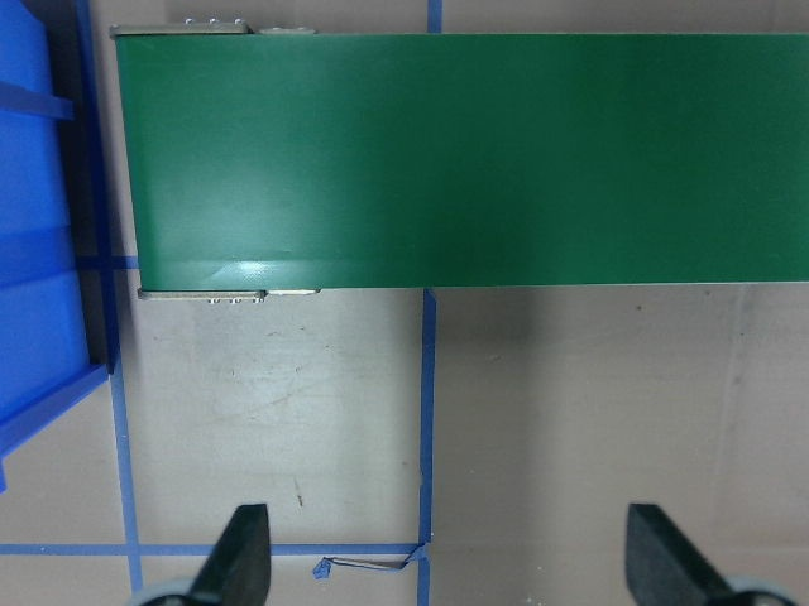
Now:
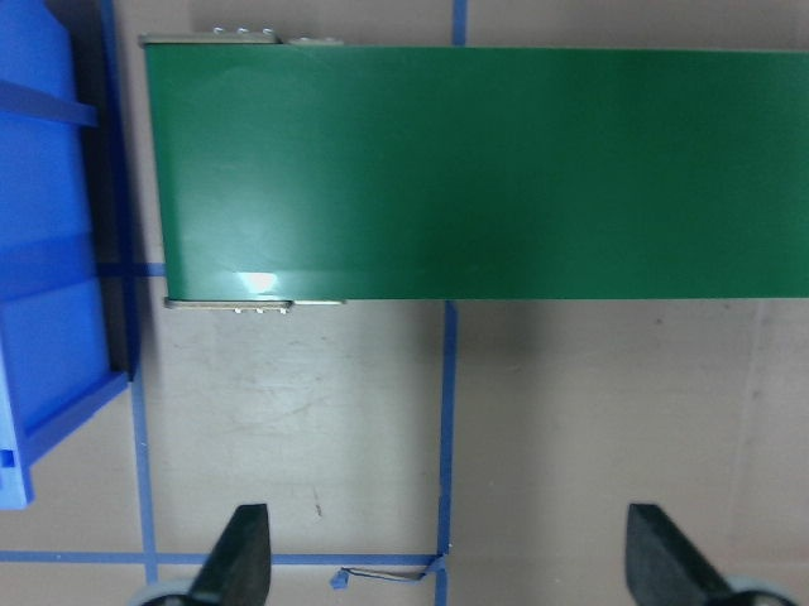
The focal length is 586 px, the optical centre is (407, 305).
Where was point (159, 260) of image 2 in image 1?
[136, 252]
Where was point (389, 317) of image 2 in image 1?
[369, 307]
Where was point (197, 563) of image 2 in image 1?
[181, 555]
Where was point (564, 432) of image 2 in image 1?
[544, 420]
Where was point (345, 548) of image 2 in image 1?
[327, 538]
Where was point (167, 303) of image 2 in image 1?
[140, 294]
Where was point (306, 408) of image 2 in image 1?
[286, 399]
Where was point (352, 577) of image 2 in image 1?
[334, 567]
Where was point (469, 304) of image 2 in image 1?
[449, 294]
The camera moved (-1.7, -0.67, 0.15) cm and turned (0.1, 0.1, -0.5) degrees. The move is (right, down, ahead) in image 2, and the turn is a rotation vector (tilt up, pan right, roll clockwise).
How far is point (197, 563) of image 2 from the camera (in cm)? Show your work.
Match in image 1: (181, 555)
Lens distortion: small
With the camera's turn undone = (181, 555) rotated by (-0.1, -0.1, 0.5) degrees = (177, 554)
Shift in x = 177 - 197 = -20 px
Pixels from centre = 177 - 407 = -230 px
Depth = (focal length * move right - pixels from centre * move ahead) / shift = (586 * (-1.7) - (-230) * 0.15) / (-20) = (-996.2 - (-34.5)) / (-20) = -961.7 / (-20) = 48.1 cm
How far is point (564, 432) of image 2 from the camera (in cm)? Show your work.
Match in image 1: (544, 420)
Lens distortion: small
With the camera's turn undone = (544, 420) rotated by (-0.1, -0.1, 0.5) degrees = (542, 422)
Shift in x = 542 - 564 = -22 px
Pixels from centre = 542 - 407 = 135 px
Depth = (focal length * move right - pixels from centre * move ahead) / shift = (586 * (-1.7) - 135 * 0.15) / (-22) = (-996.2 - 20.25) / (-22) = -1016.45 / (-22) = 46.2 cm
